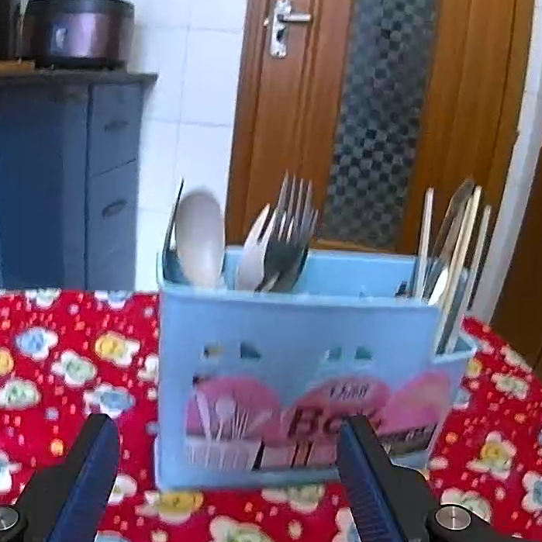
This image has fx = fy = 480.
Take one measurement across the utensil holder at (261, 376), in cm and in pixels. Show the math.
Actual span ≈ 14.2 cm
Edges: (313, 250), (317, 481)
Span in pixels = √((317 - 313)² + (481 - 250)²) = 231 px
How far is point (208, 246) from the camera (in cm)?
26.5
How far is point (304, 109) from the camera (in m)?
1.312
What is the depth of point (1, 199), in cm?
75.8
